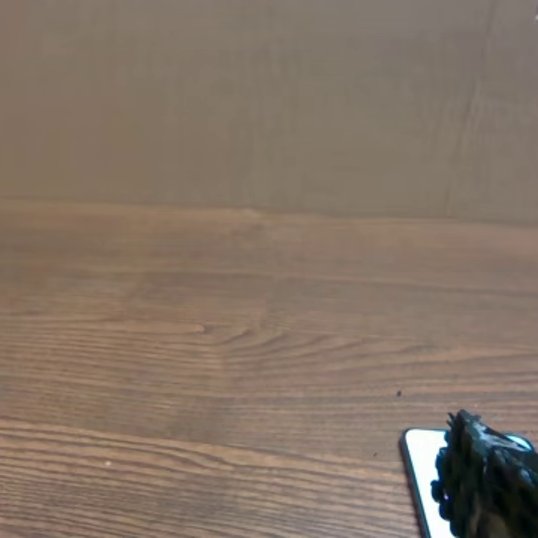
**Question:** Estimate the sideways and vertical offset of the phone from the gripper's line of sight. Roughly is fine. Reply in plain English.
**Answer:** Slide 12 cm right and 15 cm down.

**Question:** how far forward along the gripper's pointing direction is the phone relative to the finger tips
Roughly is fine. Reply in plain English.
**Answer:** About 15 cm along the axis.

